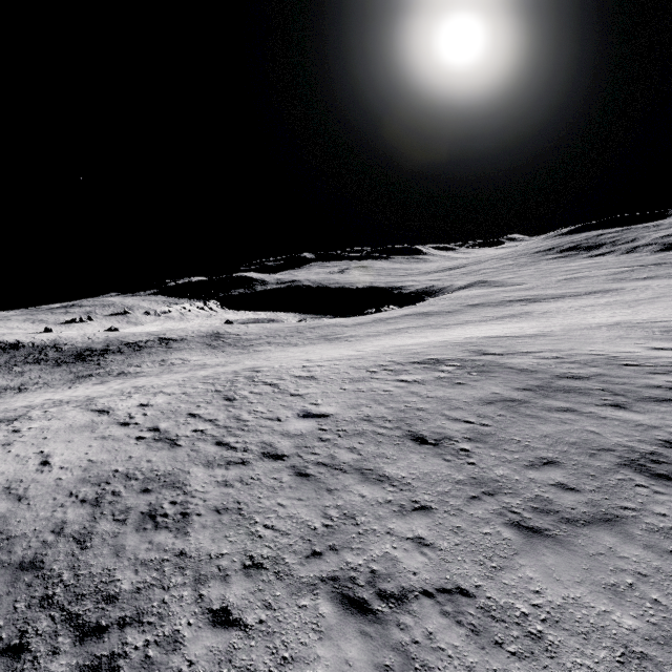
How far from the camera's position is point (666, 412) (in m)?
11.3

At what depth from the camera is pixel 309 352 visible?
1437 inches

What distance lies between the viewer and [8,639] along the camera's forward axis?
6.11m

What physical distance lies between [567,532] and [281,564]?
6096 millimetres

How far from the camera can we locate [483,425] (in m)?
11.8

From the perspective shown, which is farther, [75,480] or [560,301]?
[560,301]

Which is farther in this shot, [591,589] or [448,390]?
[448,390]

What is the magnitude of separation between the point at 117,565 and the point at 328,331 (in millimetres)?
48576

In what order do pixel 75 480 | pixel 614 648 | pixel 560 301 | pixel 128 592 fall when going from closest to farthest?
pixel 614 648 < pixel 128 592 < pixel 75 480 < pixel 560 301

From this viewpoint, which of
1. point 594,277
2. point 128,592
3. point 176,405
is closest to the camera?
point 128,592

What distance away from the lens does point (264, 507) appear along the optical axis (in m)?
8.84

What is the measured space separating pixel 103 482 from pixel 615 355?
22.9 meters

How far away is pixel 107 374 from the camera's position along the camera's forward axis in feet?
144

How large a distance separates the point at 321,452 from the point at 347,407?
3.46m

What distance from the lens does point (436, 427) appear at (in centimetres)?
1197

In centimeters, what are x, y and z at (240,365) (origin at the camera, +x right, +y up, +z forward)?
(-905, -285, 3200)

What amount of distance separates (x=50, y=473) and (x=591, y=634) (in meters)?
14.9

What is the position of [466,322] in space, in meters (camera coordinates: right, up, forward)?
(17.19, 1.73, 44.19)

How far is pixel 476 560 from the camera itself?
6.74 metres

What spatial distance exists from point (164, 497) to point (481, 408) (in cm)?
1121

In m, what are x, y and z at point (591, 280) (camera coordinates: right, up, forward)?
(53.79, 11.60, 70.69)

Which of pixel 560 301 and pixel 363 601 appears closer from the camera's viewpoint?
pixel 363 601

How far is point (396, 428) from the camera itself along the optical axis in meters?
12.2
